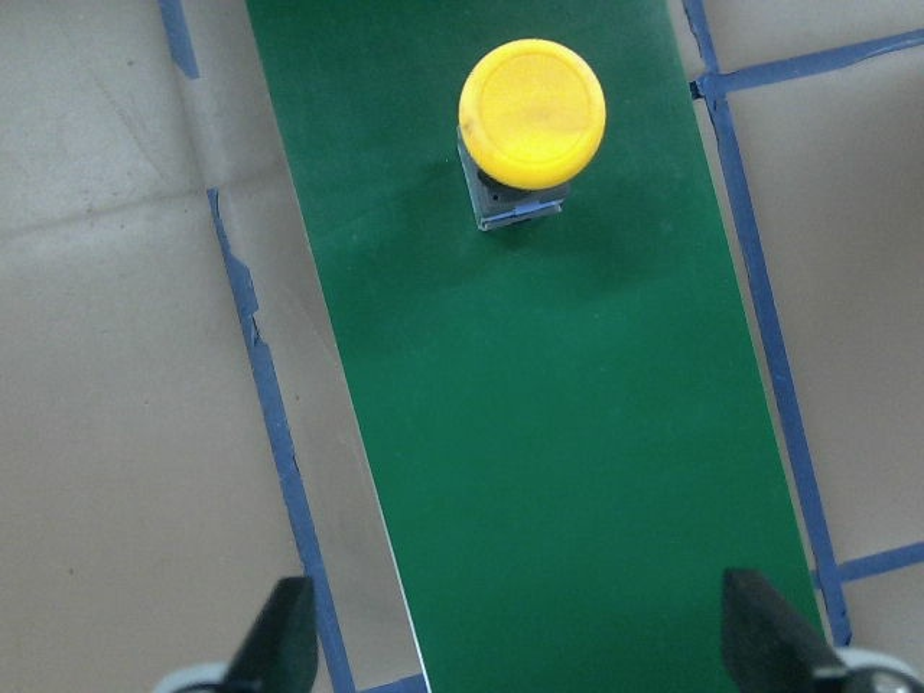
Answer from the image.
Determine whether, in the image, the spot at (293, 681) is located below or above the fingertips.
below

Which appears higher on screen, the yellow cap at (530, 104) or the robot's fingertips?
the yellow cap at (530, 104)

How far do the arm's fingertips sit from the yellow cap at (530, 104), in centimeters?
13.1 cm

